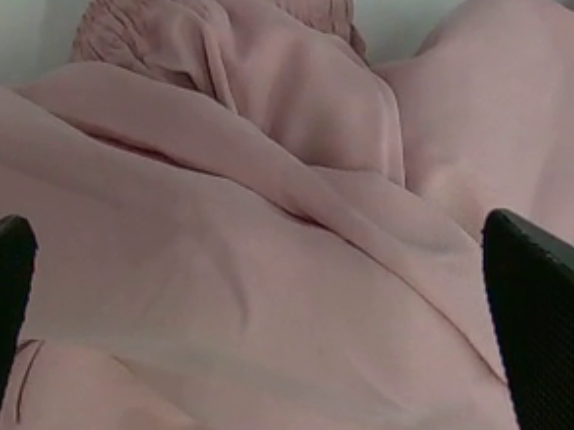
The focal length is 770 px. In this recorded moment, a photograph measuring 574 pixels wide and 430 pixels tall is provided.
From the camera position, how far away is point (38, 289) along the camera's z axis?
0.222 metres

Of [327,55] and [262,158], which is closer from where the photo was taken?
[262,158]

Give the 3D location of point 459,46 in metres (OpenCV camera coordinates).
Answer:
(0.068, -0.067, 0.301)

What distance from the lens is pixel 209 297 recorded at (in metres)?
0.218

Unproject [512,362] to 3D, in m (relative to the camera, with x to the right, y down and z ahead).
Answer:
(0.038, 0.025, 0.135)

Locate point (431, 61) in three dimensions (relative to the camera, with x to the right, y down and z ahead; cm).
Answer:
(5.6, -5.9, 29.4)

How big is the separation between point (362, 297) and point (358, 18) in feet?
0.696

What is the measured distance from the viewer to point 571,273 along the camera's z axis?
11.0 cm

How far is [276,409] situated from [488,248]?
15.1 cm

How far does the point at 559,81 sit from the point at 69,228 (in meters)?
0.206

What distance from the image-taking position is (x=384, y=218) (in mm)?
247

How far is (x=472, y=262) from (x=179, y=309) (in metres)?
0.095

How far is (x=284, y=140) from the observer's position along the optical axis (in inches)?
10.57

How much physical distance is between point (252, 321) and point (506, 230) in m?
0.100

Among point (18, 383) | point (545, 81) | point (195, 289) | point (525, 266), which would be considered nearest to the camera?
point (525, 266)

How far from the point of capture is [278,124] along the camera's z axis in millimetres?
269

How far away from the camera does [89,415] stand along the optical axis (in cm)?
29.3

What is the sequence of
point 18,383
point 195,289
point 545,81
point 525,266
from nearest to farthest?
point 525,266, point 195,289, point 18,383, point 545,81

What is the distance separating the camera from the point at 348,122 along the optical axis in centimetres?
26.8

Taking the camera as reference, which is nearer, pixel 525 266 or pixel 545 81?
pixel 525 266

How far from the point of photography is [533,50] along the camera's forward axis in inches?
12.33

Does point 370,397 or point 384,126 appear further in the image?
point 384,126

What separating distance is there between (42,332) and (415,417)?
0.382 feet
